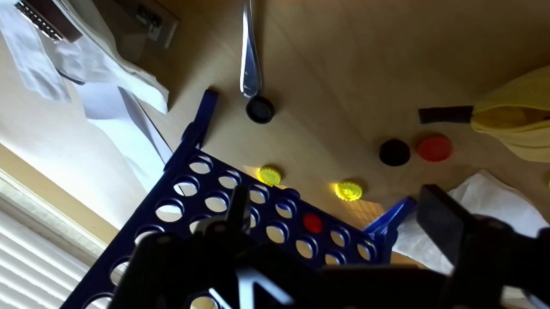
If this photo were flipped left to right, would the orange-red chip at 435,147 appear to the left or right of the red disc? -> left
Of the orange-red chip at 435,147 and the red disc, how many sit further left in the photo than the red disc: none or one? -> none
Ranked by vertical place in the image, with rank 1 nearest the top edge, which of the red disc or the black chip at 395,152 has the higher-numbered rank? -> the red disc
If I flick the black chip at 395,152 sideways toward whichever left-or-right border of the image is farthest, does it go left or right? -> left
